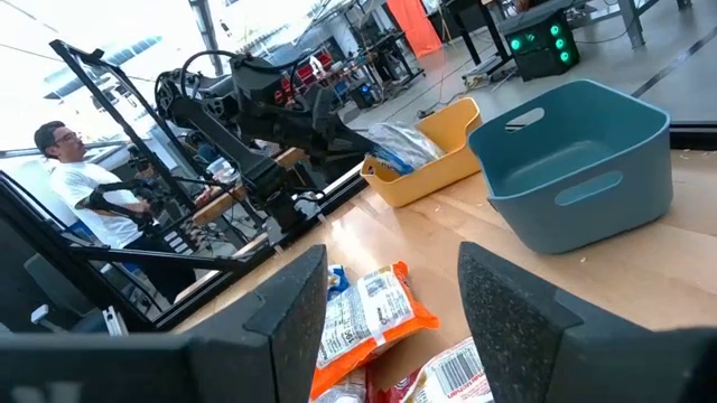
Input: Quick one: fingertip distance to the teal bin at column 584, row 152? Reply in plain English.
Output: It's 42.0 cm.
